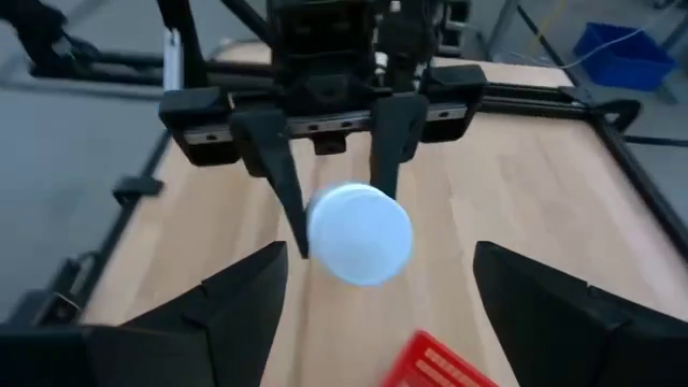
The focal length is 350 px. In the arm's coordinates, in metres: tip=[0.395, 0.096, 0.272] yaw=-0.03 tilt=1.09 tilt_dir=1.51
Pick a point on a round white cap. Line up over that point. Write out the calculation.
Round white cap: at (359, 224)
Where the gripper would land: (371, 287)
Offset right in the image ≈ -0.006 m
Offset up in the image ≈ 0.018 m
Image right, in the arm's axes = (cos(yaw), sin(yaw)) = (cos(-0.03), sin(-0.03)) = (1.000, -0.030)
Image up, in the arm's axes = (-sin(yaw), cos(yaw)) = (0.030, 1.000)
Move = offset right · image right + offset up · image up = -0.006 · (1.000, -0.030) + 0.018 · (0.030, 1.000) = (-0.005, 0.018) m
Target = tip + move = (0.395, 0.096) + (-0.005, 0.018) = (0.390, 0.114) m
Distance to move = √((-0.005)² + 0.018²) = 0.019 m
Lined up already (within 0.02 m)? 0.019 < 0.02, so yes
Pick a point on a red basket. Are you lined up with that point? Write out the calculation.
Red basket: at (428, 366)
Where the gripper would land: (371, 287)
Offset right in the image ≈ 0.082 m
Offset up in the image ≈ 0.040 m (measured in the arm's xy plane; from this camera angle, the point appears below the landing spot)
Image right, in the arm's axes = (cos(yaw), sin(yaw)) = (cos(-0.03), sin(-0.03)) = (1.000, -0.030)
Image up, in the arm's axes = (-sin(yaw), cos(yaw)) = (0.030, 1.000)
Move = offset right · image right + offset up · image up = 0.082 · (1.000, -0.030) + 0.040 · (0.030, 1.000) = (0.083, 0.038) m
Target = tip + move = (0.395, 0.096) + (0.083, 0.038) = (0.478, 0.134) m
Distance to move = √(0.083² + 0.038²) = 0.091 m
Lined up (within 0.02 m)? 0.091 ≥ 0.02, so no
